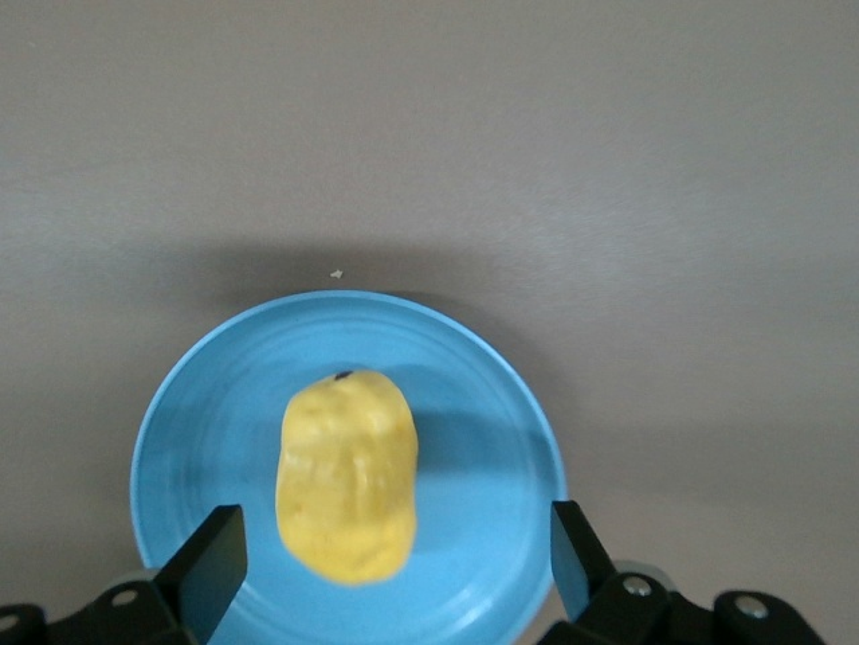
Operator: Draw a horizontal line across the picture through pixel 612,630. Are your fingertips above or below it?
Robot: above
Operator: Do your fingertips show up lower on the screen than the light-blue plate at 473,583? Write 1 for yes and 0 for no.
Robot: 0
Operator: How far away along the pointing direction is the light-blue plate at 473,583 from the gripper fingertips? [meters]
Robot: 0.079
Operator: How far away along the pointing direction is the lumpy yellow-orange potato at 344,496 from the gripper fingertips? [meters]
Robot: 0.034
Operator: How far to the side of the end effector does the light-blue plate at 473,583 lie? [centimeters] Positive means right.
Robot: 3.1
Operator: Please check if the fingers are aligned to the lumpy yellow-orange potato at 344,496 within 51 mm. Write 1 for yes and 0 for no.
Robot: 1
